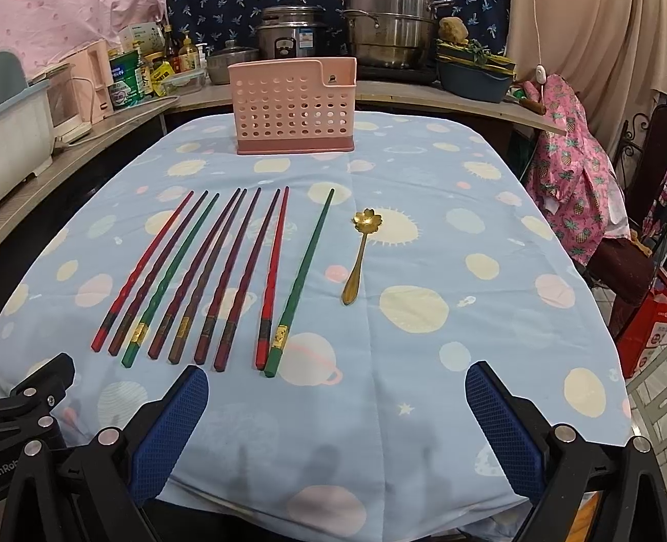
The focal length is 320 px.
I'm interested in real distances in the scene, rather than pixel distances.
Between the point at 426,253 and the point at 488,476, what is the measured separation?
0.663 feet

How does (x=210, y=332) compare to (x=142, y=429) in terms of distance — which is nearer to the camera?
(x=142, y=429)

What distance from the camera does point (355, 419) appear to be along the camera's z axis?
179 mm

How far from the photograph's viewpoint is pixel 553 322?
0.227 metres

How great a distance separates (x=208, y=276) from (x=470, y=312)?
0.737 ft

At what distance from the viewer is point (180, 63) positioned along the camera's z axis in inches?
36.62

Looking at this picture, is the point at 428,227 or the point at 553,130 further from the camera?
the point at 553,130

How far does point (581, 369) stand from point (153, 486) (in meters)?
0.285

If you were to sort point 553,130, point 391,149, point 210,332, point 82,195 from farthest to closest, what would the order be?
1. point 553,130
2. point 82,195
3. point 391,149
4. point 210,332

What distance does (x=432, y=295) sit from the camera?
0.251 metres

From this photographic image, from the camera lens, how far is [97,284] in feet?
0.848

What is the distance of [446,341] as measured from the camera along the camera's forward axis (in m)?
0.220

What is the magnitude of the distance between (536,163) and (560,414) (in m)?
0.868

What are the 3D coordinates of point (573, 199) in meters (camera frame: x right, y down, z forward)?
(0.723, -0.222, 0.743)

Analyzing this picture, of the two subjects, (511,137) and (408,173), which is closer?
(408,173)

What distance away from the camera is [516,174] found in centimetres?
86.6

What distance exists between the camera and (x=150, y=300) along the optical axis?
0.245 meters

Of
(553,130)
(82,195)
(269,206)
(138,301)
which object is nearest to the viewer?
(138,301)

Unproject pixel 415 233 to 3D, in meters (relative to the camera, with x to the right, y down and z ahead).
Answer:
(0.082, -0.039, 0.314)

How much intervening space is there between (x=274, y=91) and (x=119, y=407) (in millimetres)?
421

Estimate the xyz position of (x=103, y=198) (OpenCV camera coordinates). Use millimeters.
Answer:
(-354, -115, 388)

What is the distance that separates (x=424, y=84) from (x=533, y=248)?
752mm

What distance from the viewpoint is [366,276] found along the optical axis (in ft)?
0.882
